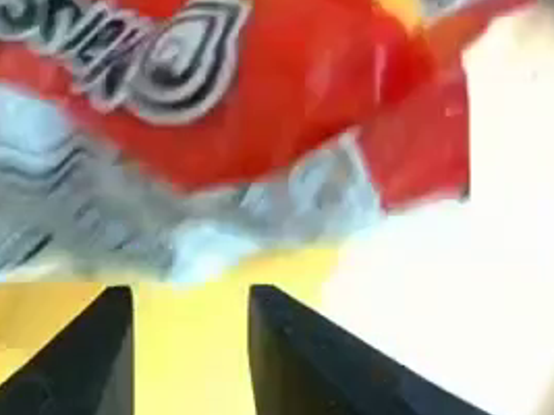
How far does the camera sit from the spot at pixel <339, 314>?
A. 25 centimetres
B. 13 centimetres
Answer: A
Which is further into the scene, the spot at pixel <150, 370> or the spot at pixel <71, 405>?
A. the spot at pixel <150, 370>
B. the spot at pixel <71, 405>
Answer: A
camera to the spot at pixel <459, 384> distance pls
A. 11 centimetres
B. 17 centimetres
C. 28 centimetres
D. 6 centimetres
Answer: C
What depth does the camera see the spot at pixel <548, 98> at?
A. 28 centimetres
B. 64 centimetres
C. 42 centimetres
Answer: A
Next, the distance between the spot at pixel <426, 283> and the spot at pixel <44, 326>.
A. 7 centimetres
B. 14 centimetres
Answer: B
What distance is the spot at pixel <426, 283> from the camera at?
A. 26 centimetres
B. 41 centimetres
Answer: A
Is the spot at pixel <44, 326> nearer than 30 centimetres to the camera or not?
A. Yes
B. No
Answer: A
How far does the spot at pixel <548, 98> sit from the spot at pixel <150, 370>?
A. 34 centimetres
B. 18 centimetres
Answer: B
